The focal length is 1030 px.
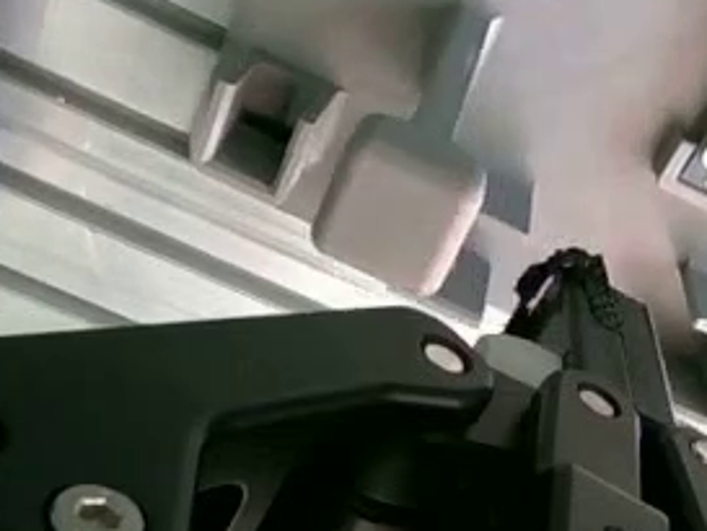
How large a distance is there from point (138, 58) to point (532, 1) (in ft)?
0.43

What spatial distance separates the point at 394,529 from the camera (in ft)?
0.37

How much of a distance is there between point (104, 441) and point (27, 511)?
10 mm

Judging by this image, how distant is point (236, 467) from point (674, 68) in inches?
10.54

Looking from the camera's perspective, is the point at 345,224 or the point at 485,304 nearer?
the point at 345,224

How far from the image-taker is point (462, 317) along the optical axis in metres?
0.33

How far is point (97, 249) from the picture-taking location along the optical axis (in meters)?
0.40

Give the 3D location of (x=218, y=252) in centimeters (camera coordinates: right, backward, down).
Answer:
(-4.8, -39.0, -0.4)

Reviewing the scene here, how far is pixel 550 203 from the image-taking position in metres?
0.35

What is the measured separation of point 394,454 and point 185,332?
0.083 feet

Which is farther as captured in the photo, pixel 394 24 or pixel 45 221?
pixel 45 221

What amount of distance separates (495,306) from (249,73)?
0.12 m

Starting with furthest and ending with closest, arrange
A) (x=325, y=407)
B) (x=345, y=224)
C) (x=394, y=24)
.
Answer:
(x=394, y=24) → (x=345, y=224) → (x=325, y=407)

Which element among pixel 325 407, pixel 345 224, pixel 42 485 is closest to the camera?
pixel 42 485

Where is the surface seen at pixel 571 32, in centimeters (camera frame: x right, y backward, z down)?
(6.9, -32.8, -7.3)

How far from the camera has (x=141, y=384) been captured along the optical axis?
94mm

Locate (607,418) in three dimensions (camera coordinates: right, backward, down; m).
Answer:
(0.030, -0.117, 0.018)

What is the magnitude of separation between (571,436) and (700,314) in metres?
0.23

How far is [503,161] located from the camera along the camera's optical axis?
349mm

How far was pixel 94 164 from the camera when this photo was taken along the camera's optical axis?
38.3cm

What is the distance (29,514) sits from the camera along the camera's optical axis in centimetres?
7.6

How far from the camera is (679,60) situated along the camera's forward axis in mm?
325

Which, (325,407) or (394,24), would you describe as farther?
(394,24)
